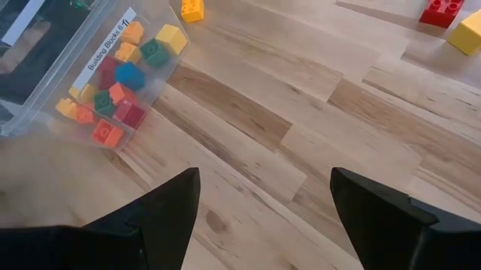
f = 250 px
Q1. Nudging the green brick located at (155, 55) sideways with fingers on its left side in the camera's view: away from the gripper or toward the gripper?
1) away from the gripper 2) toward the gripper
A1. 2) toward the gripper

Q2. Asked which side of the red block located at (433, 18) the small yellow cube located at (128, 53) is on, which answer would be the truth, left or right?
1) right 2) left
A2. 2) left

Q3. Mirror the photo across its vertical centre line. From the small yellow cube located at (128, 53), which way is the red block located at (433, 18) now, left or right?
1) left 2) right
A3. 1) left

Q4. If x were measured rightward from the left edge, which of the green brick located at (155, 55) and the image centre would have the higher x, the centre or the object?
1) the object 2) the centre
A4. 2) the centre

